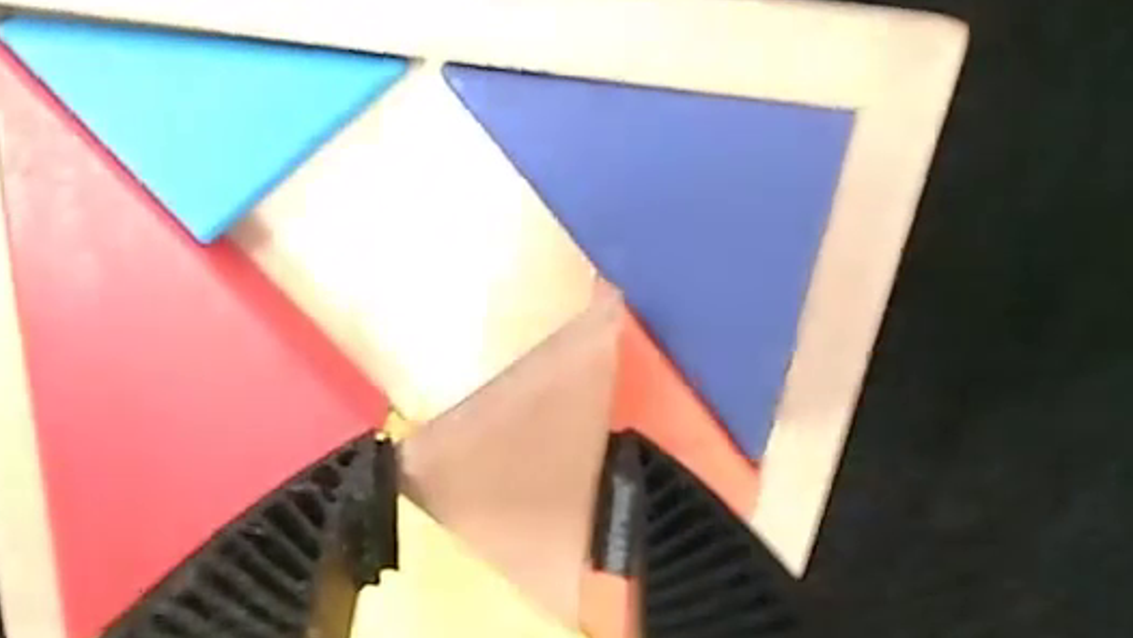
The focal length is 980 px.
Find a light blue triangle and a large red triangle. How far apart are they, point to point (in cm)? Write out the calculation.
Light blue triangle: at (197, 106), depth ~ 11.8 cm
Large red triangle: at (151, 393), depth ~ 13.4 cm
Offset in the image plane ~ 3.7 cm
Depth offset = 13.4 - 11.8 = 1.6 cm
Straight-line distance = sqrt(offset in the image plane**2 + depth offset**2) = sqrt(3.7**2 + 1.6**2) = 4.0 cm
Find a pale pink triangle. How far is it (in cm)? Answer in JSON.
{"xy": [518, 473], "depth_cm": 11.6}
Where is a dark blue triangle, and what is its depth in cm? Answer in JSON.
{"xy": [690, 212], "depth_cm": 12.0}
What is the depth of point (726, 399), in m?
0.13
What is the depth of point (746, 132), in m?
0.12
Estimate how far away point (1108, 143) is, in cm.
12.0
